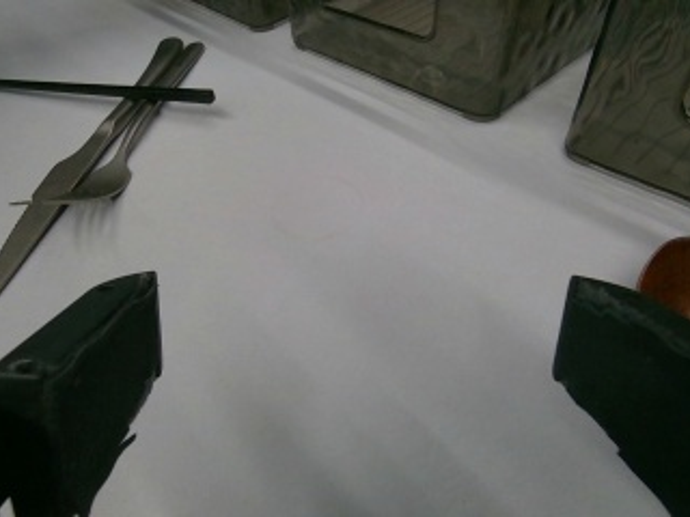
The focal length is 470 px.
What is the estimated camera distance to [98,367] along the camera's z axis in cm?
6.6

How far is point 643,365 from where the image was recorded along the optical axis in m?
0.07

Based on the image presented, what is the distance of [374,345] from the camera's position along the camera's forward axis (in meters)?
0.15

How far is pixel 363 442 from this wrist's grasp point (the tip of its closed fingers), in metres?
0.05

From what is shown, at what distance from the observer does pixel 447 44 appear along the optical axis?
8.57 inches

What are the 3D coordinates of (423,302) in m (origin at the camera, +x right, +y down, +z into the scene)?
(0.026, 0.015, 0.160)

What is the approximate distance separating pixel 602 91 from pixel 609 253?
64 mm

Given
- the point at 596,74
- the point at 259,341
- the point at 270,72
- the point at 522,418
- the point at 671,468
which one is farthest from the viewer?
the point at 270,72

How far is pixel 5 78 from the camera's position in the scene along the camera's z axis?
307 millimetres

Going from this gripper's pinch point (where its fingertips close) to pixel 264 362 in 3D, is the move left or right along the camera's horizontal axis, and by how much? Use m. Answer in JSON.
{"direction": "left", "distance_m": 0.027}

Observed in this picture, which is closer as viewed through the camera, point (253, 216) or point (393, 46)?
point (253, 216)

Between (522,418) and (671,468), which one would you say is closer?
(671,468)

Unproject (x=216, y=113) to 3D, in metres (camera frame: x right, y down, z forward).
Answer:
(-0.071, -0.080, 0.253)

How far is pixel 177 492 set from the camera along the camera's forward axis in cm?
12.5

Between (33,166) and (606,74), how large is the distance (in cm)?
26.8

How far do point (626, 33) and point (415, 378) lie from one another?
0.456ft

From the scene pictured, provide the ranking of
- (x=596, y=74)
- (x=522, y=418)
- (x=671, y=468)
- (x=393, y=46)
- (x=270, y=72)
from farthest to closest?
1. (x=270, y=72)
2. (x=393, y=46)
3. (x=596, y=74)
4. (x=522, y=418)
5. (x=671, y=468)

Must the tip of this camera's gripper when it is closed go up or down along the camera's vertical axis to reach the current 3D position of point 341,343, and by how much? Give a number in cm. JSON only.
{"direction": "down", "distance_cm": 2.1}

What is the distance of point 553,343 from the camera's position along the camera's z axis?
147 mm

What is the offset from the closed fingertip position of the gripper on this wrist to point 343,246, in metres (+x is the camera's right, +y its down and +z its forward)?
(-0.001, -0.011, 0.068)

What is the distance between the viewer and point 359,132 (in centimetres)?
22.9

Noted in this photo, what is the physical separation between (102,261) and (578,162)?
8.00 inches

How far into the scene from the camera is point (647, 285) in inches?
5.89

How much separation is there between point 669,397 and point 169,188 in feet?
0.65

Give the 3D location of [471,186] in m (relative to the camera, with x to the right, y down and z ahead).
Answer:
(0.051, -0.030, 0.196)

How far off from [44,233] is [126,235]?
1.60 inches

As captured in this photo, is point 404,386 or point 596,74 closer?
point 404,386
